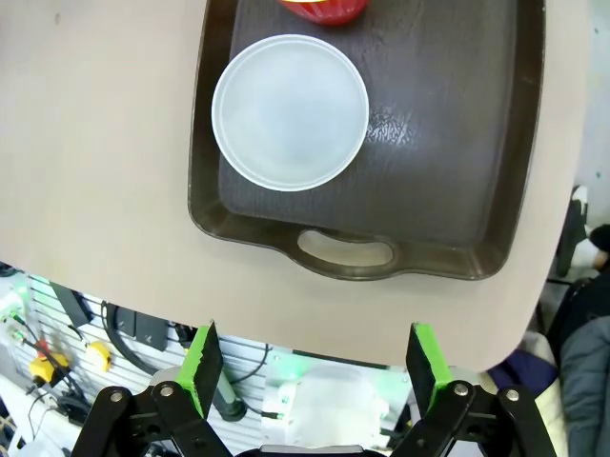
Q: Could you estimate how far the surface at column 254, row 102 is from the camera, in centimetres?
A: 26.5 centimetres
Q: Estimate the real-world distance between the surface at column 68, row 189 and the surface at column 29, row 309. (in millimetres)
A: 509 millimetres
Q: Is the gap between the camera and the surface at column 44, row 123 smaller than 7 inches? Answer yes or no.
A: No
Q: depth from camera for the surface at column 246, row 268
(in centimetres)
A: 33.8 centimetres
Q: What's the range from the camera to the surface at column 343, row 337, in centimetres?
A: 34.8 centimetres
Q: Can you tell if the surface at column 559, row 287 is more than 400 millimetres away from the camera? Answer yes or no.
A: Yes
